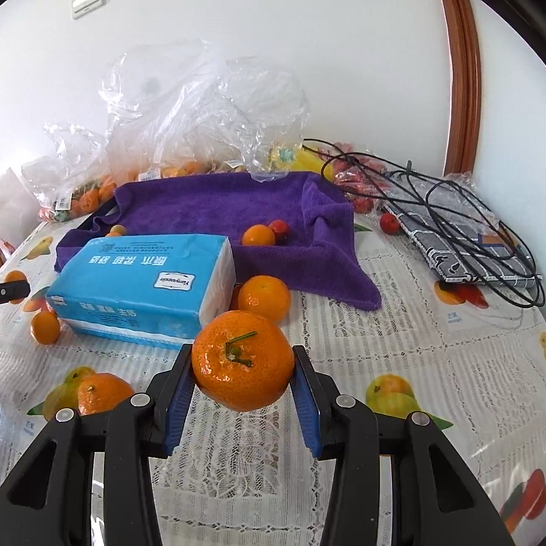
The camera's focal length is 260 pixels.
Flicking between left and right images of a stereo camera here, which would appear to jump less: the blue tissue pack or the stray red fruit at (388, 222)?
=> the stray red fruit
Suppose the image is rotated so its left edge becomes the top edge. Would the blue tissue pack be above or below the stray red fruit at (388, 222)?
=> above
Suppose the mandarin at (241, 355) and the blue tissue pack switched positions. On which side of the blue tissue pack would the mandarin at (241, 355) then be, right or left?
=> left
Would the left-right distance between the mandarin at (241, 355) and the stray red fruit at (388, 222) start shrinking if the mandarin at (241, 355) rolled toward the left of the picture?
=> no
